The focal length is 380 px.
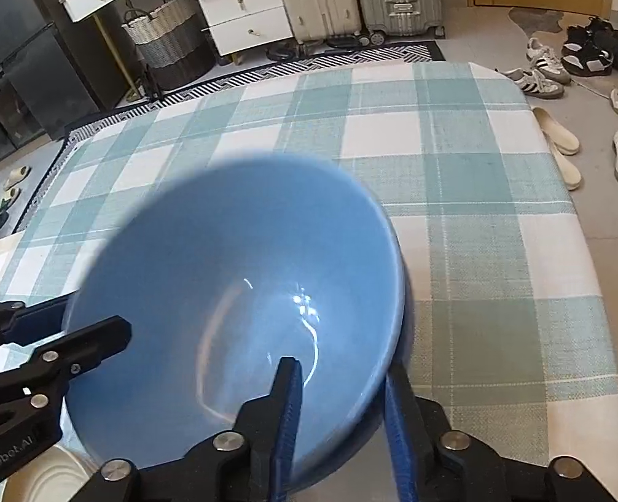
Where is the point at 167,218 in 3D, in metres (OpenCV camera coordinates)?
(-0.081, -0.019, 0.205)

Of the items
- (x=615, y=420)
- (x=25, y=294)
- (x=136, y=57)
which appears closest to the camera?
(x=615, y=420)

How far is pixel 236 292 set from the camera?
216 mm

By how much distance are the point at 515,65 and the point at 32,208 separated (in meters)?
2.359

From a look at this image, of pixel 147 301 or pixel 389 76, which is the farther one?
pixel 389 76

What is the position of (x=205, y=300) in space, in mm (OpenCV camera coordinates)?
(-61, 28, 214)

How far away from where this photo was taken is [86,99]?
177.2 centimetres

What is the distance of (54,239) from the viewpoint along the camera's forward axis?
46.0 centimetres

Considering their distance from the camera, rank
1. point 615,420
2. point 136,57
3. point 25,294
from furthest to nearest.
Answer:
point 136,57 → point 25,294 → point 615,420

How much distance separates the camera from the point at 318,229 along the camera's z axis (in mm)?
191

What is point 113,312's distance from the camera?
188 millimetres

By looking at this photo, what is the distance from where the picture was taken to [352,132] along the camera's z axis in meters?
0.399

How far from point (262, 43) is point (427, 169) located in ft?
5.341

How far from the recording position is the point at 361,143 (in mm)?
384

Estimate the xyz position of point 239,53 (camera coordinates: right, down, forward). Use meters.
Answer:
(-0.375, -1.025, 1.740)

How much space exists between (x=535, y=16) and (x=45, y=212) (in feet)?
7.666

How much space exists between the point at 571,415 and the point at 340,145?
0.331 m

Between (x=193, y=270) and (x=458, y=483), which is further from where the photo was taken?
(x=193, y=270)

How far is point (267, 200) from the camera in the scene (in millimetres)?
200

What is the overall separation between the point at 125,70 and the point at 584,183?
2259 millimetres

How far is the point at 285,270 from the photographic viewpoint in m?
0.209

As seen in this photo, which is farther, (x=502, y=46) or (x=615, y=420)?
(x=502, y=46)

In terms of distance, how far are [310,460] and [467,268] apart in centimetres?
21.4
